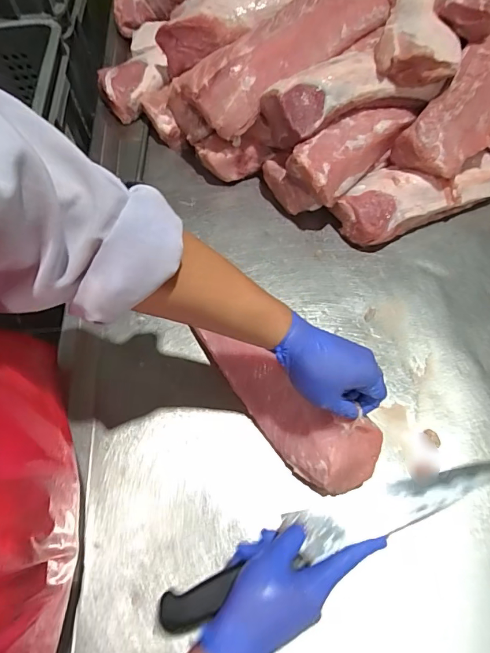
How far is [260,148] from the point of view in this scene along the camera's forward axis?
0.749 metres

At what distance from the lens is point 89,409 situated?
550 millimetres

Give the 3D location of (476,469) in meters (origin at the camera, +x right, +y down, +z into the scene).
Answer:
(0.234, 0.144, 0.426)

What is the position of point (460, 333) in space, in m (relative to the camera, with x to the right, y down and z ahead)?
(0.310, 0.009, 0.598)

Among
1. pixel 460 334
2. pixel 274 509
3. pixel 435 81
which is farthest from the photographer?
pixel 435 81

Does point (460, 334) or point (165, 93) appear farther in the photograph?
point (165, 93)

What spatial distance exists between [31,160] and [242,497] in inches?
16.09

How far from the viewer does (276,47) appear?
688 millimetres

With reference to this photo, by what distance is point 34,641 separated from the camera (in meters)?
0.304

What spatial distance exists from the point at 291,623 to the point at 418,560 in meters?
0.181

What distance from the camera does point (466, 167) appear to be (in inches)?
27.34

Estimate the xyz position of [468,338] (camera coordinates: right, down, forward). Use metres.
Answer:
(0.317, 0.017, 0.590)

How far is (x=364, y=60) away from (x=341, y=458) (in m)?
0.613

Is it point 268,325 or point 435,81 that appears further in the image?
point 435,81

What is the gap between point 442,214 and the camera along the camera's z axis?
27.71 inches

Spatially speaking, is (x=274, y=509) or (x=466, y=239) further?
(x=466, y=239)

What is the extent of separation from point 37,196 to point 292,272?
43.2 centimetres

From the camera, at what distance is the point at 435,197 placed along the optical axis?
66.6cm

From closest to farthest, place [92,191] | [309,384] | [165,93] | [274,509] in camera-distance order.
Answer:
[92,191] < [309,384] < [274,509] < [165,93]

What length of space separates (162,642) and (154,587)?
4.8 centimetres

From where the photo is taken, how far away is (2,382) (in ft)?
1.016

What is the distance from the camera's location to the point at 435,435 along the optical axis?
529 mm

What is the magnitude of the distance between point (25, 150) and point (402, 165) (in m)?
0.604
